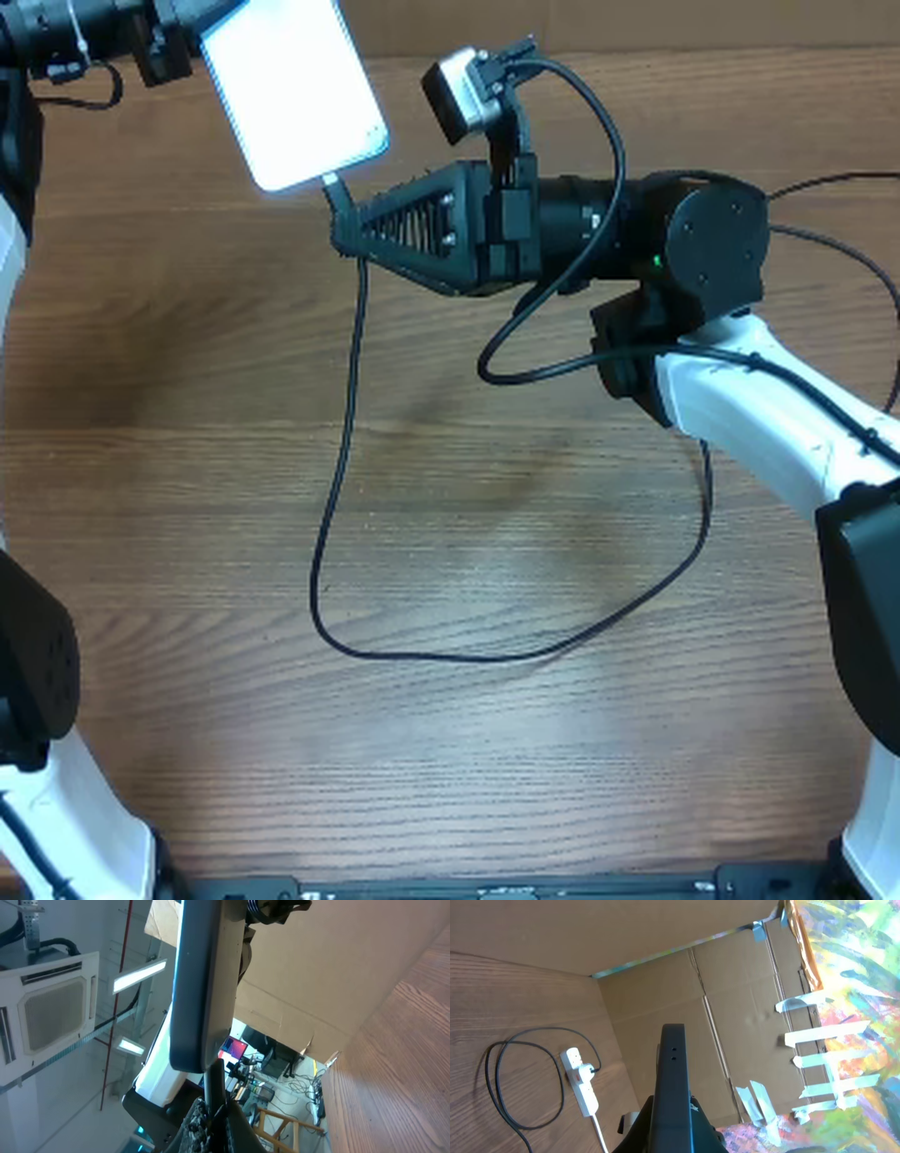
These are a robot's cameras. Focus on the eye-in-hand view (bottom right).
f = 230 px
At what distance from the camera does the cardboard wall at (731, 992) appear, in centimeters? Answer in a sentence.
Looking through the camera, the cardboard wall at (731, 992) is about 96.2 cm away.
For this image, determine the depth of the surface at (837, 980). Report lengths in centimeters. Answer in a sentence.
The camera sees the surface at (837, 980) at a depth of 90.6 cm.
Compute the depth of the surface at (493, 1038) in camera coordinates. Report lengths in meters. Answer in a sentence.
Relative to the camera, the surface at (493, 1038) sits at a depth of 0.469 m.
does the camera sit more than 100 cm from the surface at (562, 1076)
no
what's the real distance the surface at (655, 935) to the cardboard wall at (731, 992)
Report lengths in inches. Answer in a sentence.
The vector from the surface at (655, 935) to the cardboard wall at (731, 992) has a length of 16.1 in.
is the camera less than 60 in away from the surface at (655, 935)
yes
